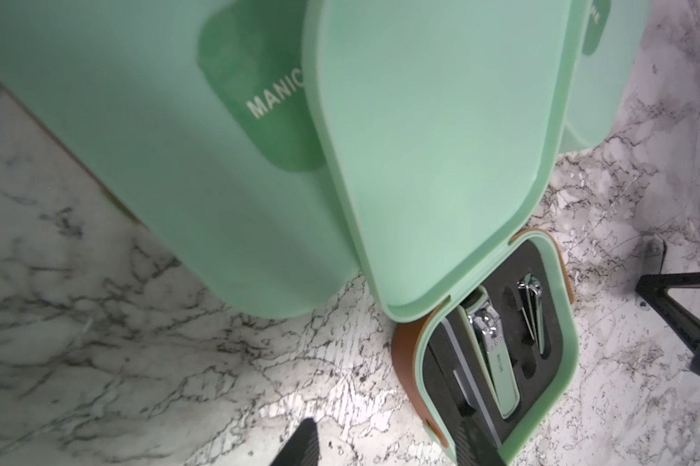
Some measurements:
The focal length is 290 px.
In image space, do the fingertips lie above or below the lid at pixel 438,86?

Below

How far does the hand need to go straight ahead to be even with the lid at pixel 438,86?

Approx. 2.5 cm

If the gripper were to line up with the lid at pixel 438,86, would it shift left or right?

Right

